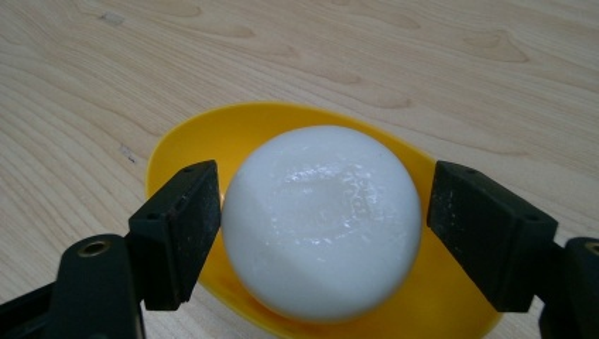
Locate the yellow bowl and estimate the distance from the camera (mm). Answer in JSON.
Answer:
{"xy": [212, 133], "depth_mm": 127}

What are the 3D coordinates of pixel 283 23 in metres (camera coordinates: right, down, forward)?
(-0.011, -0.103, 0.215)

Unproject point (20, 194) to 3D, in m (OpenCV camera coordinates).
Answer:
(-0.167, 0.015, 0.183)

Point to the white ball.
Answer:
(321, 218)

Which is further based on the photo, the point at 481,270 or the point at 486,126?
the point at 486,126

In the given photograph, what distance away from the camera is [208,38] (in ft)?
0.710

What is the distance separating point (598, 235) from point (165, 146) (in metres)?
0.196

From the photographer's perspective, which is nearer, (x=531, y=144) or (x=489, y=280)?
(x=489, y=280)

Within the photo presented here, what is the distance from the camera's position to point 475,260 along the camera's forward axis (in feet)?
0.250

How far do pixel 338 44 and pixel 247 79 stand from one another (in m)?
0.064

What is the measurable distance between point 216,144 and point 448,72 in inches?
5.80

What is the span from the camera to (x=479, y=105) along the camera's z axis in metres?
0.174

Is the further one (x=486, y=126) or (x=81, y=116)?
(x=81, y=116)

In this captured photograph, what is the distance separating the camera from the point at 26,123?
0.204 meters

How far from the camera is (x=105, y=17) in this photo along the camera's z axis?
0.237 meters

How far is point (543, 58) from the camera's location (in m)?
0.183

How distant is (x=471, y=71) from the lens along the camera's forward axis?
18.4 centimetres

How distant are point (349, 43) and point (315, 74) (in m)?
0.033

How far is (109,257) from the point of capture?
0.198 feet
